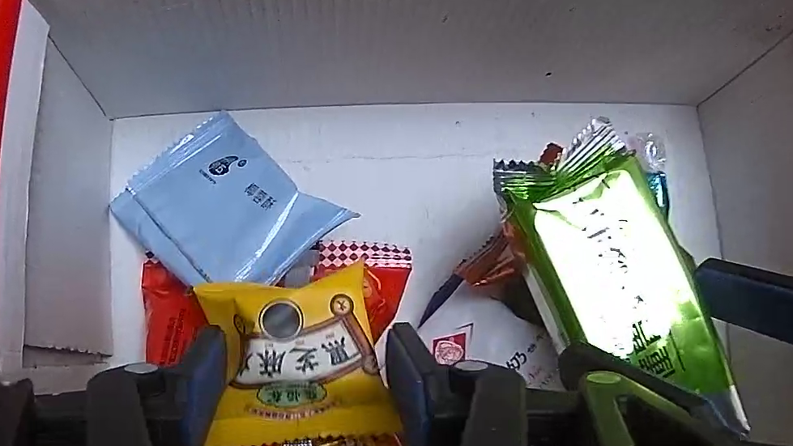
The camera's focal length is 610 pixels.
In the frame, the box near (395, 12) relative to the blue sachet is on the right.
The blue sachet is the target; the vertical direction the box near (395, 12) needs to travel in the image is down.
